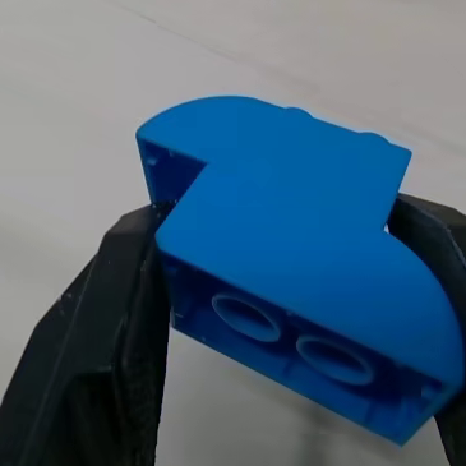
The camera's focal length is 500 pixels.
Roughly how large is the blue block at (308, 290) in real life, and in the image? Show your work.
True size ≈ 5.6 cm
Edges: (272, 105), (332, 409)
Size in pixels = √((332 − 272)² + (409 − 105)²) = 310 px
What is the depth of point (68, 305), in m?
0.068
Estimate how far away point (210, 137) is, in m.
0.094
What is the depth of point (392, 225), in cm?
9.3
